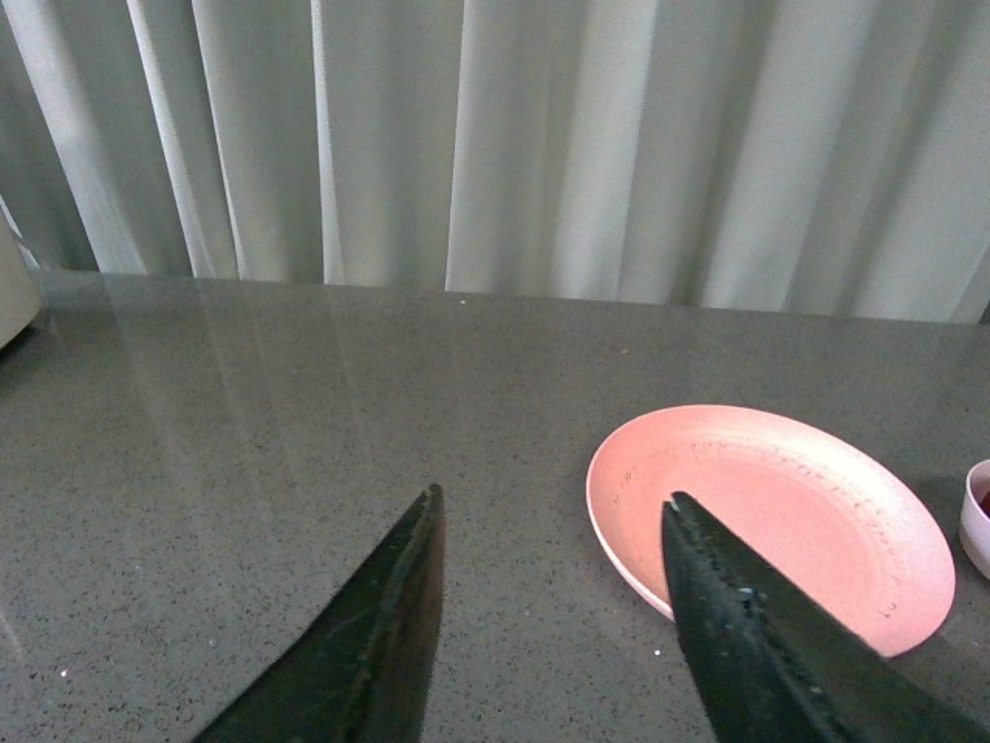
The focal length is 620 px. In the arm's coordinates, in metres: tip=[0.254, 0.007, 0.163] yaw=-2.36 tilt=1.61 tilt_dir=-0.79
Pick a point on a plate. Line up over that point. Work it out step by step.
Plate: at (802, 496)
Going straight down, the gripper lands: below the image
Error right in the image ≈ 0.221 m
Error up in the image ≈ 0.272 m
Image right, in the arm's axes = (cos(yaw), sin(yaw)) = (cos(-2.36), sin(-2.36)) = (-0.710, -0.704)
Image up, in the arm's axes = (-sin(yaw), cos(yaw)) = (0.704, -0.710)
Move = error right * image right + error up * image up = 0.221 * (-0.710, -0.704) + 0.272 * (0.704, -0.710) = (0.035, -0.349) m
Target = tip + move = (0.254, 0.007) + (0.035, -0.349) = (0.289, -0.342) m
Length of the move = sqrt(0.035^2 + (-0.349)^2) = 0.351 m
Lined up to begin with (within 0.02 m)? 0.351 >= 0.02, so no
